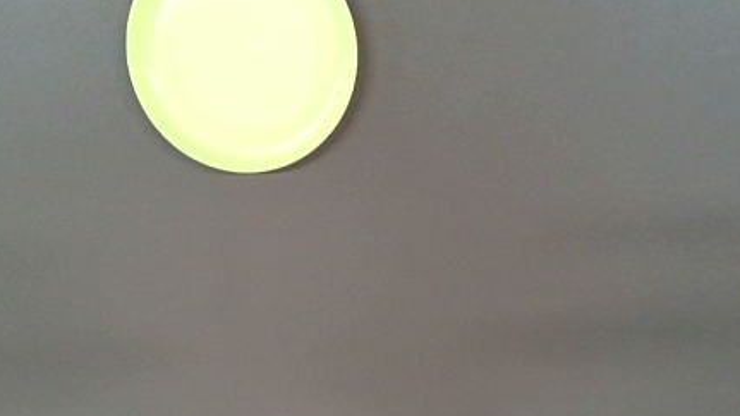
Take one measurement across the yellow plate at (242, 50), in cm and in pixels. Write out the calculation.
Physical size ≈ 18.6 cm
Opposite edges: (126, 49), (357, 49)
Size in pixels = 357 − 126 = 231 px
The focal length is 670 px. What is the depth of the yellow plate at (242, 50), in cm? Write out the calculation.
Distance from the camera = focal length × physical size ÷ size in pixels = 670 × 18.6 ÷ 231 = 53.9 cm
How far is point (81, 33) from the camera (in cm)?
54.1
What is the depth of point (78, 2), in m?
0.533
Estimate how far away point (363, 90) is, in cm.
54.7
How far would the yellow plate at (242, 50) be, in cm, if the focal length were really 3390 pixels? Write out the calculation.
Distance from the camera = focal length × physical size ÷ size in pixels = 3390 × 18.6 ÷ 231 = 273.0 cm
